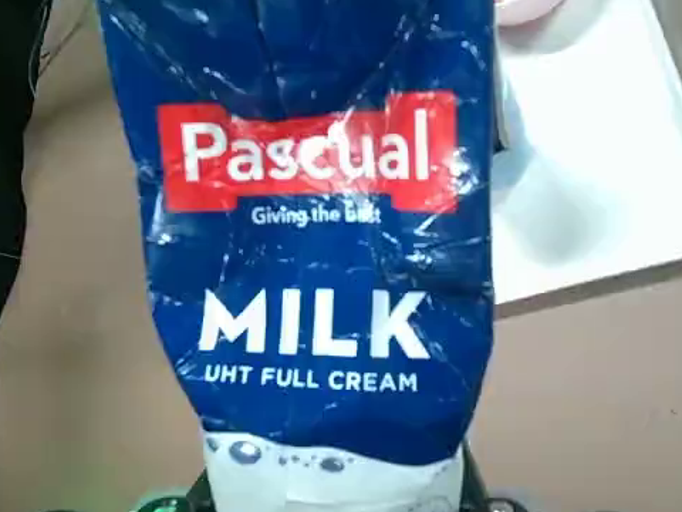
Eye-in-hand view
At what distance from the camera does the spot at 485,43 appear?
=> 7.4 centimetres
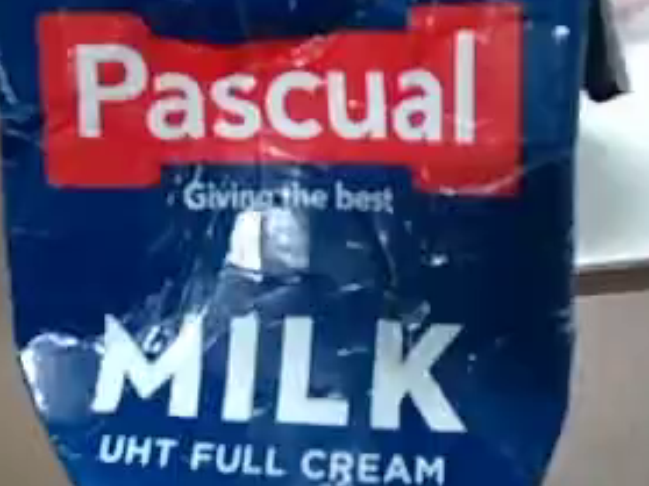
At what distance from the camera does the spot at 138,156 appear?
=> 8.9 centimetres
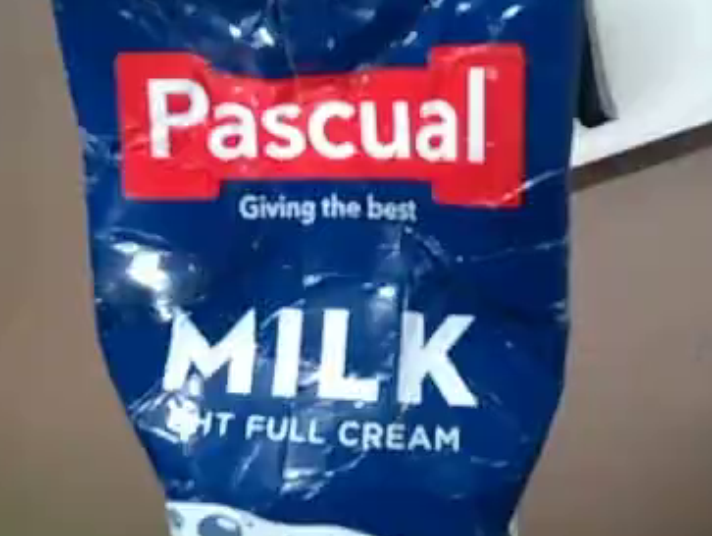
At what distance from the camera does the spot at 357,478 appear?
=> 8.6 centimetres
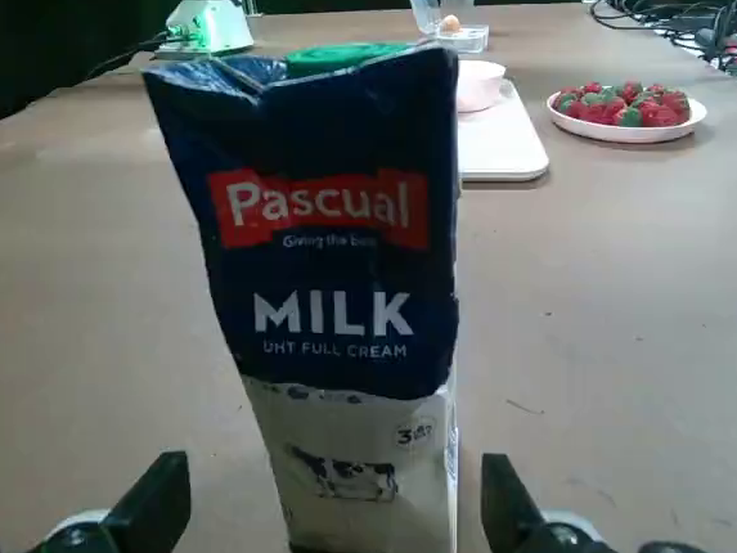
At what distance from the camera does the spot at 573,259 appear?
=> 38.8 centimetres
